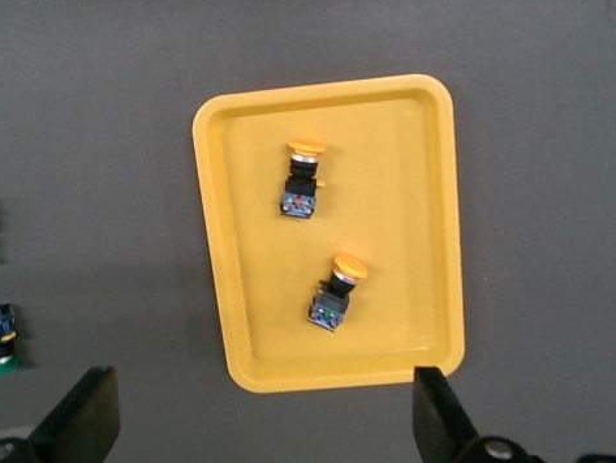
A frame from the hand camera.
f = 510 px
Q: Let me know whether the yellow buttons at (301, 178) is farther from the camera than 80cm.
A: No.
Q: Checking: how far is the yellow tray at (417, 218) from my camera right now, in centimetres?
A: 56.0cm.
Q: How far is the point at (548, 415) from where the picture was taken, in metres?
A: 0.618m.
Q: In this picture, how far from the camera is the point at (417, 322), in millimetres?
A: 590mm.
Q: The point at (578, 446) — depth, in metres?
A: 0.627m.
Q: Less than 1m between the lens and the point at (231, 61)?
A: Yes.
